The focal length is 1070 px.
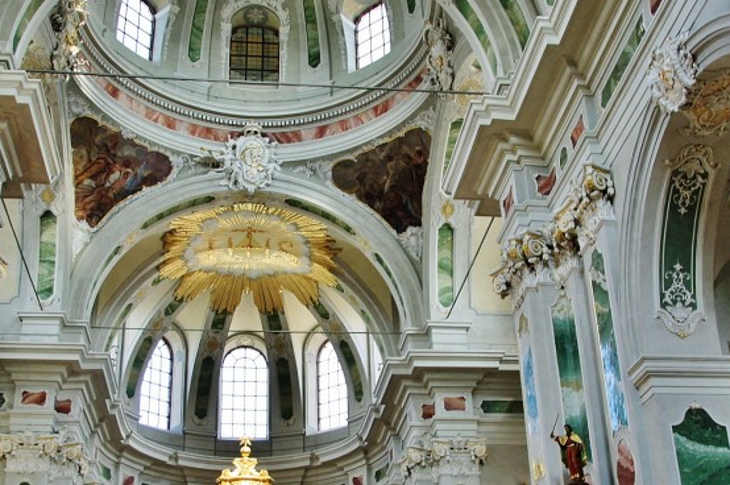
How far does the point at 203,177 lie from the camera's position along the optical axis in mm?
20535

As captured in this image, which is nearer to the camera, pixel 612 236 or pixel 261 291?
pixel 612 236

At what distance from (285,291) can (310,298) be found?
193 centimetres

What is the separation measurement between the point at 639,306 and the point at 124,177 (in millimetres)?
12334

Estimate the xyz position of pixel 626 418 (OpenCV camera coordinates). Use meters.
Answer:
(2.49, 1.68, 10.11)

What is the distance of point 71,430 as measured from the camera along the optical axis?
18.8 m

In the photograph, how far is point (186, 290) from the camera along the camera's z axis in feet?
79.5

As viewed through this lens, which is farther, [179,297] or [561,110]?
[179,297]

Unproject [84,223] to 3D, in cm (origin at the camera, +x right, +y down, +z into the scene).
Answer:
(-524, -35, 2012)

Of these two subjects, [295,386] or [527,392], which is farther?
[295,386]

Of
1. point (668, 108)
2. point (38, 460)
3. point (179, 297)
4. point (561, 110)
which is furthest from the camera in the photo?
point (179, 297)

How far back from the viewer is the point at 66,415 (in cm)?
1879

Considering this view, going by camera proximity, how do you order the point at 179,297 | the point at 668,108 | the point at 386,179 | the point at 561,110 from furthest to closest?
1. the point at 179,297
2. the point at 386,179
3. the point at 561,110
4. the point at 668,108

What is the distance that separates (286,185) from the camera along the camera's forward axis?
2066cm

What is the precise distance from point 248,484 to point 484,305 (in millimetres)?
6444

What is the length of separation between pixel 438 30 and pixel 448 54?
44 centimetres

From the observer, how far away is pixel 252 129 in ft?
67.8

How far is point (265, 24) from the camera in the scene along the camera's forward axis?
72.7 feet

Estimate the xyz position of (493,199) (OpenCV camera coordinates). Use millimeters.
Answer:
(1655, -547, 13831)

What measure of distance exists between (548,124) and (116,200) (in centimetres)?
1039

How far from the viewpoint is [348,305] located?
25.2 m

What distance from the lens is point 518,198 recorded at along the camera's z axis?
12.6 m

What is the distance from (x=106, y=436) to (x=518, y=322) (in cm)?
1255
